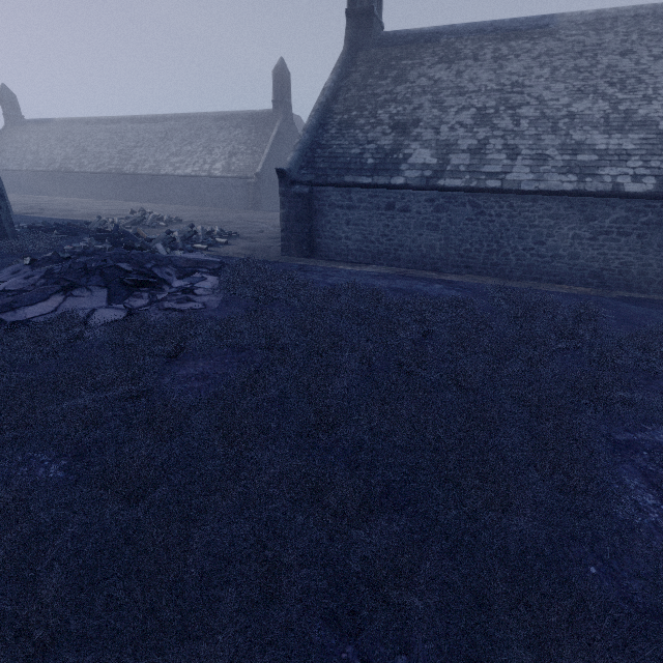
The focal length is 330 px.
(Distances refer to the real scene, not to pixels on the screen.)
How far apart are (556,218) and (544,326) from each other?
5631 mm

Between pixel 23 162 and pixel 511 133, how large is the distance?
2160 inches

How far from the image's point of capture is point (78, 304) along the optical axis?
7461mm

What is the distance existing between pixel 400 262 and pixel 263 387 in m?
9.23

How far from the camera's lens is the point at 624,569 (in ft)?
9.42

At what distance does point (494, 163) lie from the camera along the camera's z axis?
10.9 meters

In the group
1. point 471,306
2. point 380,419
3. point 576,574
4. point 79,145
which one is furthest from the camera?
point 79,145

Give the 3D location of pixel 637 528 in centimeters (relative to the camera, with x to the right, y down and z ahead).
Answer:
(282, 182, 305)

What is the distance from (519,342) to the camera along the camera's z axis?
595cm

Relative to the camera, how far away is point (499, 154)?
1095 cm

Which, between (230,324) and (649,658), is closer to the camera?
(649,658)

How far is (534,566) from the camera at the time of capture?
254cm

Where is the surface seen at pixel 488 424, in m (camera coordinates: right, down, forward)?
(1.87, 1.10, 3.95)

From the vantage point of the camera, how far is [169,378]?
16.2 feet

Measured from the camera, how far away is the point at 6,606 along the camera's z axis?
2250 millimetres

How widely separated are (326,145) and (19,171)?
48754 mm

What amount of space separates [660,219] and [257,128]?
33.2m

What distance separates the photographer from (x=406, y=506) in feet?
10.0

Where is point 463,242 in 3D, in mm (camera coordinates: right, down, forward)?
(4607, -3089, 11562)

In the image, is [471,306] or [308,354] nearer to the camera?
[308,354]

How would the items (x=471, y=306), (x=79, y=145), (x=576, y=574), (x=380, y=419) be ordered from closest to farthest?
1. (x=576, y=574)
2. (x=380, y=419)
3. (x=471, y=306)
4. (x=79, y=145)

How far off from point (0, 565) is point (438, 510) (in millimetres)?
3511

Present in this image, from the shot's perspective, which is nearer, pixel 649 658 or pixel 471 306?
pixel 649 658
